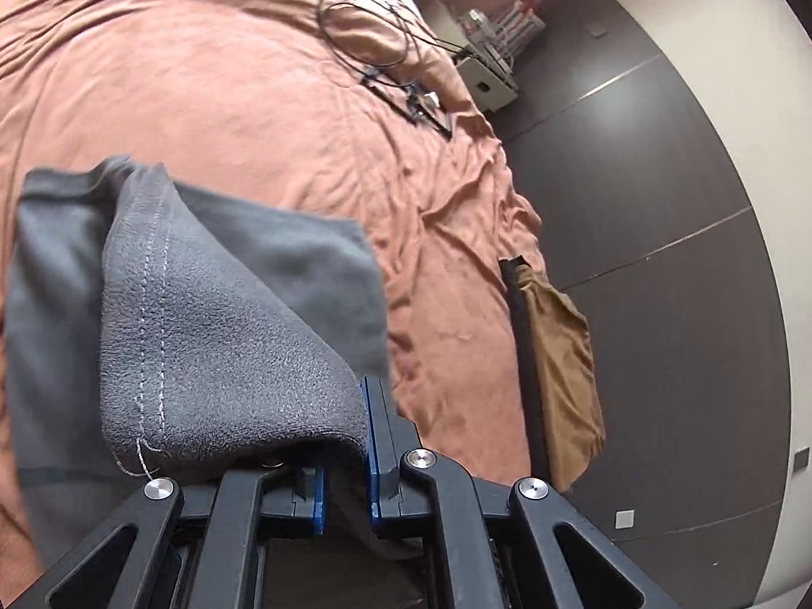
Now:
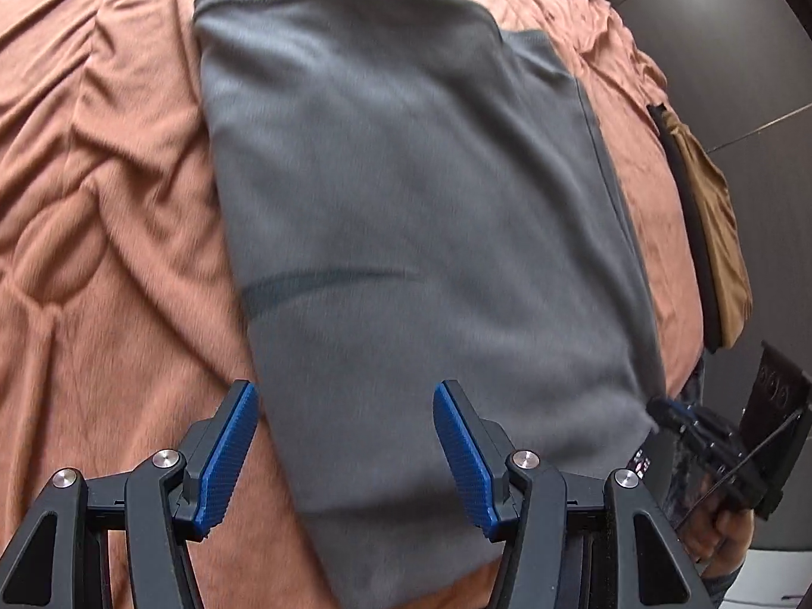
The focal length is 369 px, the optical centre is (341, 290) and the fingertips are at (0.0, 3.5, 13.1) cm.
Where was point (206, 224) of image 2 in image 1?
[1, 406]
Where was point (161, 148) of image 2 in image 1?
out of view
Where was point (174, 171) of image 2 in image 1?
out of view
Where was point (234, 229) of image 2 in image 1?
[13, 422]
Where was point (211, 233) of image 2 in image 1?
[4, 414]
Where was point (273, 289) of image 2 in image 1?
[32, 475]
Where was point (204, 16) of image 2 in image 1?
[21, 206]
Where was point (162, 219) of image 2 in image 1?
out of view
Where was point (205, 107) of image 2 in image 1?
[5, 307]
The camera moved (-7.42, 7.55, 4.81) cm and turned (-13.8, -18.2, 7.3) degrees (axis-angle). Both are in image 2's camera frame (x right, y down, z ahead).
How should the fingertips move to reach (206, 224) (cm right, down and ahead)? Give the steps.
In image 1: (1, 406)
Lens distortion: too large to triangulate
Estimated depth ≈ 15.0 cm
Right of the camera ≈ -5.8 cm
Down from the camera ≈ -2.8 cm
Offset = (right, down, depth) − fingertips = (-5.8, -2.8, 15.0) − (0.0, 3.5, 13.1) = (-5.8, -6.3, 1.9) cm
If I closed now, would that point be between the fingertips? no
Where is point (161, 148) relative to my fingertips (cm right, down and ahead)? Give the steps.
In image 1: out of view, so can't triangulate
Estimated depth ≈ 14.5 cm
Right of the camera ≈ -8.2 cm
Down from the camera ≈ -6.5 cm
Offset = (right, down, depth) − fingertips = (-8.2, -6.5, 14.5) − (0.0, 3.5, 13.1) = (-8.2, -10.0, 1.4) cm
If I closed now, would that point be between the fingertips? no
